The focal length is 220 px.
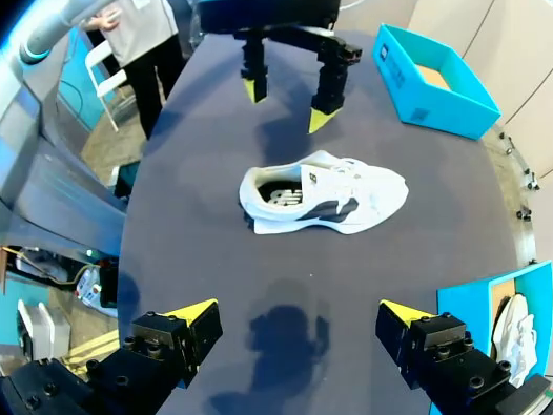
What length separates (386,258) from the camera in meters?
0.352

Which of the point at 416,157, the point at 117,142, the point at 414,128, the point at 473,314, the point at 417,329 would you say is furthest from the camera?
the point at 117,142

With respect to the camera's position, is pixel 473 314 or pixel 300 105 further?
pixel 300 105

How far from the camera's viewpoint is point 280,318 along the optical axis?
1.075 feet

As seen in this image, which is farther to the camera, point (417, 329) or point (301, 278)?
point (301, 278)

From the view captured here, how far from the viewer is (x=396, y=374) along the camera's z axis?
0.268m

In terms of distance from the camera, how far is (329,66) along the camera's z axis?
0.151m

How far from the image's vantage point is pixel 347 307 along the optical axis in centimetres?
32.7

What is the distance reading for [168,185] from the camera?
43.4 centimetres

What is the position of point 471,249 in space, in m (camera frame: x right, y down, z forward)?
(0.425, 0.085, 0.339)

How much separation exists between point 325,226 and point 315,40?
301mm

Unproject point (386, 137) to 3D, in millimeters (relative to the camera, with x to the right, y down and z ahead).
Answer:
(250, -169, 451)

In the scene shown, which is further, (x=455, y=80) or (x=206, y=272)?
(x=455, y=80)

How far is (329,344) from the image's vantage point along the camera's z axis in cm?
30.5

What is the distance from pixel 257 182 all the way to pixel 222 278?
17.4 centimetres

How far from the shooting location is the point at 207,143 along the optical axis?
467mm

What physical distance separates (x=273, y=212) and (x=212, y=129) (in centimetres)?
29.2

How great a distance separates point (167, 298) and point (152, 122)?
112.9 centimetres

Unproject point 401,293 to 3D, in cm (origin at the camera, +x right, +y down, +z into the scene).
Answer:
(21.9, 15.1, 32.6)

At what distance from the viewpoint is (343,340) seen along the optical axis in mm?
305

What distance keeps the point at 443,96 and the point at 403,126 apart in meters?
0.138

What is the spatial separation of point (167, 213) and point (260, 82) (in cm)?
30.8

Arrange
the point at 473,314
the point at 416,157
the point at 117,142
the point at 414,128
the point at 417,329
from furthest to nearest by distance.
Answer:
the point at 117,142
the point at 414,128
the point at 416,157
the point at 473,314
the point at 417,329
